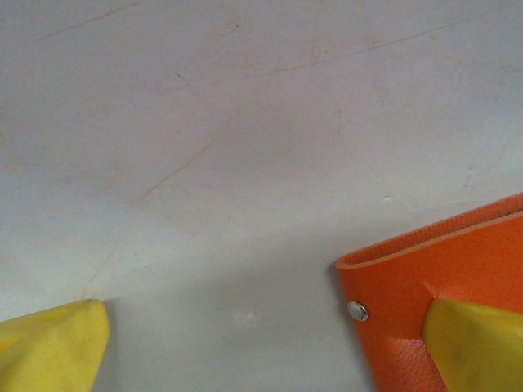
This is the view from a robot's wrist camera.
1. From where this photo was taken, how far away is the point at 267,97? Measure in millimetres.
89 mm.
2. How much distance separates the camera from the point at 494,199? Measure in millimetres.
95 mm.
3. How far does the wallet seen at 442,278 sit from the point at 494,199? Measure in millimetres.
30 mm.
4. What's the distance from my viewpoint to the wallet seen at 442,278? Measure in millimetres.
87 mm.
